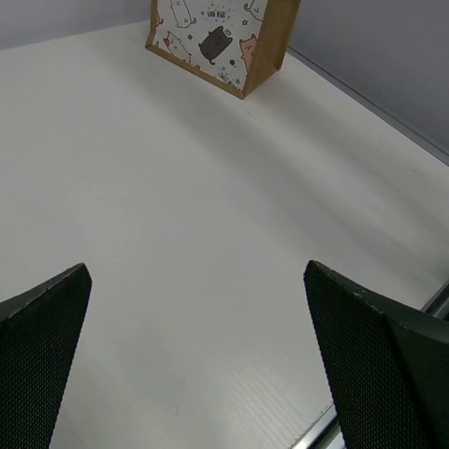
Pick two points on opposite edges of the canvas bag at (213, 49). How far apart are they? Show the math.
True span: about 24.3 cm
Edge pixels: (148, 49), (285, 49)
Apparent span = 285 - 148 = 137 px
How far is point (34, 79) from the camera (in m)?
0.563
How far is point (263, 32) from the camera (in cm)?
52.5
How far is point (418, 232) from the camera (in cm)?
48.8
